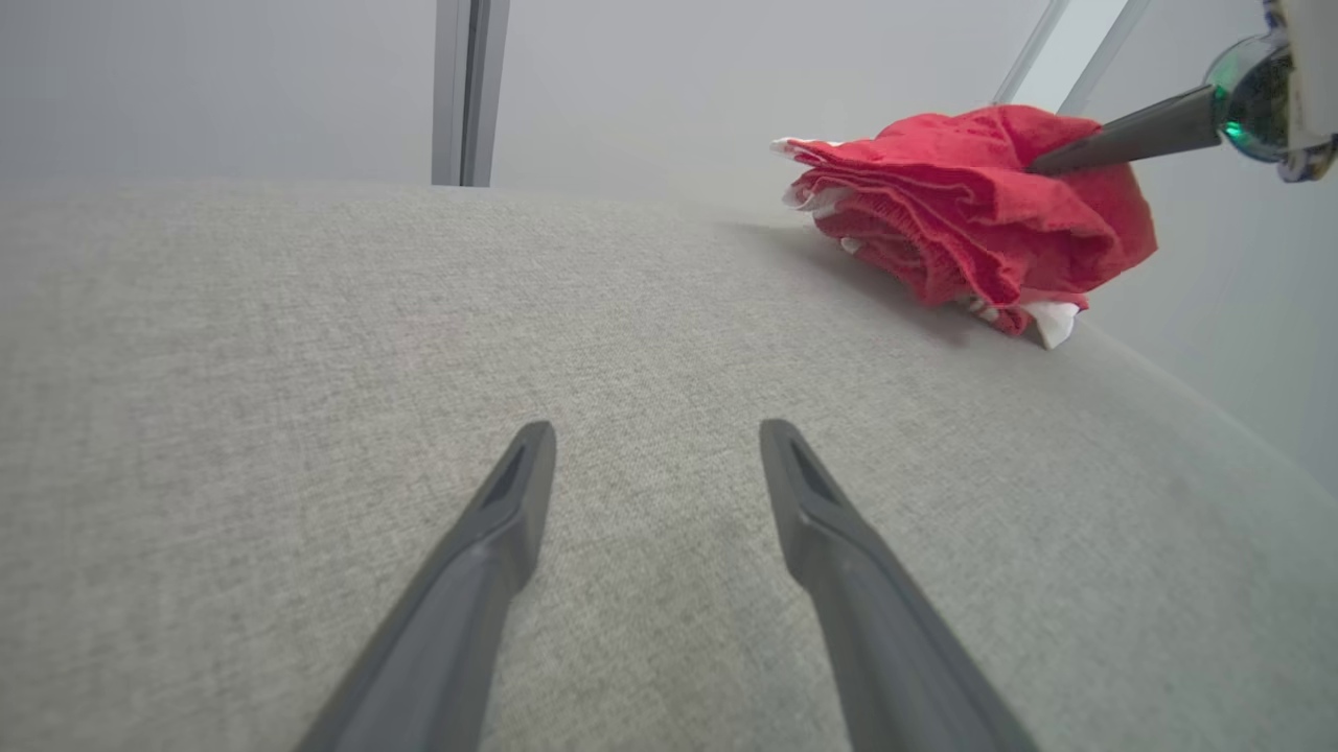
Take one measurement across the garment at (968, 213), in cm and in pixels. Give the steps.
Real span ~ 11.5 cm
Endpoints: (957, 115), (980, 315)
Span in the image = sqrt((980 - 957)**2 + (315 - 115)**2) = 201 px
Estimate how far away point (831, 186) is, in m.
0.293
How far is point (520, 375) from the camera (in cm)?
14.2
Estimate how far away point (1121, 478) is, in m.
0.211
